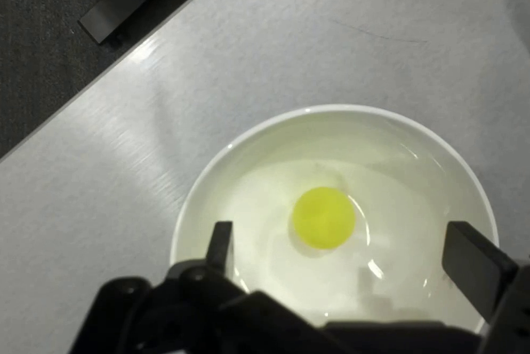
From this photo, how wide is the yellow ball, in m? roughly 0.040 m
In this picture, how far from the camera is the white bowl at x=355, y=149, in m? roughly 0.236 m
